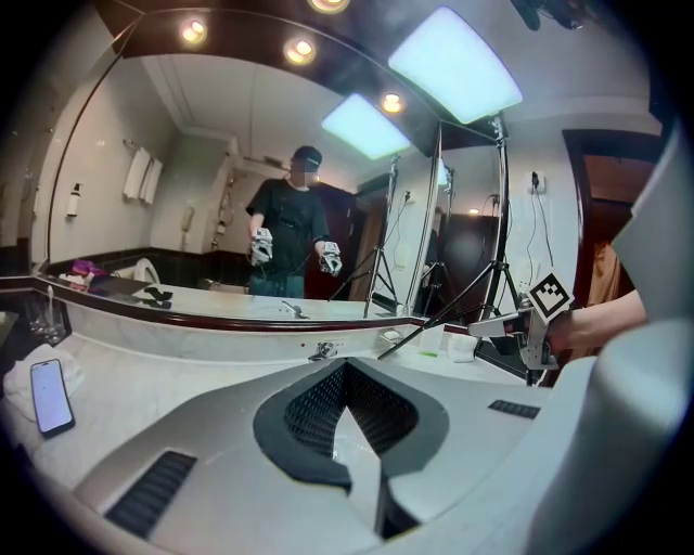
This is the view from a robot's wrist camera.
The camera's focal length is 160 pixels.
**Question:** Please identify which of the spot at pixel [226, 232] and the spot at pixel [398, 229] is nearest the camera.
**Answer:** The spot at pixel [398, 229]

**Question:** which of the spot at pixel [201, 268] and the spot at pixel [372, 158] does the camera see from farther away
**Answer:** The spot at pixel [201, 268]

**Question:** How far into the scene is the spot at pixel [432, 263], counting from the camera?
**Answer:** 0.91 meters

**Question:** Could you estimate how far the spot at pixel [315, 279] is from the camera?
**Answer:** 1.61 meters

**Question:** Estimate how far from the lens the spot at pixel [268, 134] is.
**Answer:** 1.30 meters

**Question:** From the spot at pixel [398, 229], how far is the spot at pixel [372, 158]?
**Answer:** 0.51 meters

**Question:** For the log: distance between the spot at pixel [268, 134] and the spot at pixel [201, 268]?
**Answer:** 1.56 meters

